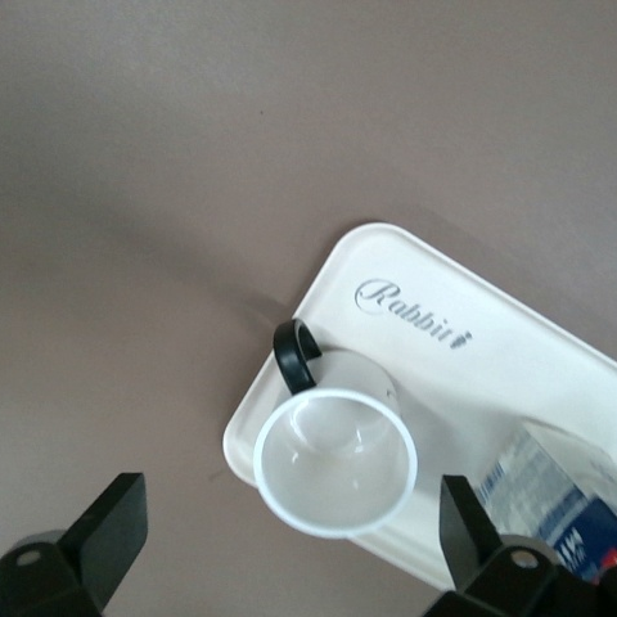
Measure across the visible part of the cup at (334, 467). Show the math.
Real size ≈ 12.1 cm
Edges: (322, 537), (354, 352)
Size in the image = √((354 - 322)² + (537 - 352)²) = 188 px
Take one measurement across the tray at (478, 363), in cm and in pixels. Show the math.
Real size ≈ 22.6 cm
Edges: (389, 562), (541, 318)
Size in the image = √((541 - 389)² + (562 - 318)²) = 287 px
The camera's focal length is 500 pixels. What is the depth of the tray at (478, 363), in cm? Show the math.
Distance from the camera = focal length × real size / size in the image = 500 × 22.6 / 287 = 39.4 cm
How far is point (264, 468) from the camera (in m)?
0.294
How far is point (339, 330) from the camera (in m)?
0.358
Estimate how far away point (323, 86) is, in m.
0.322
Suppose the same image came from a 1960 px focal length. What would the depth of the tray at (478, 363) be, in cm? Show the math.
Distance from the camera = focal length × real size / size in the image = 1960 × 22.6 / 287 = 154.3 cm
